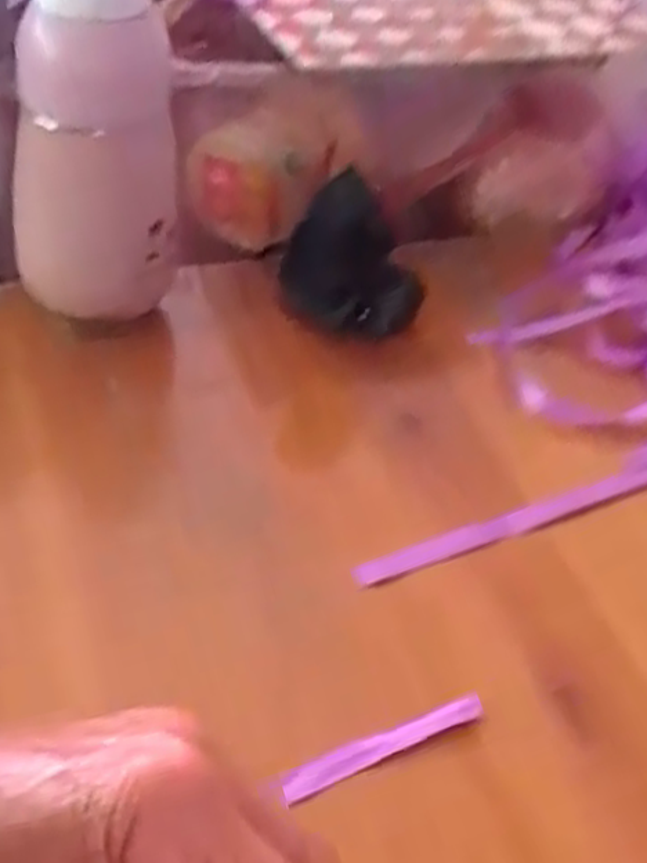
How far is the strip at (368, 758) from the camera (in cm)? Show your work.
Endpoints: (280, 794), (479, 700)
Actual span ≈ 7.4 cm
Span in pixels = √((479 − 280)² + (794 − 700)²) = 220 px
Focal length ≈ 960 px
Depth = focal length × actual span ÷ span in pixels = 960 × 7.4 ÷ 220 = 32.3 cm
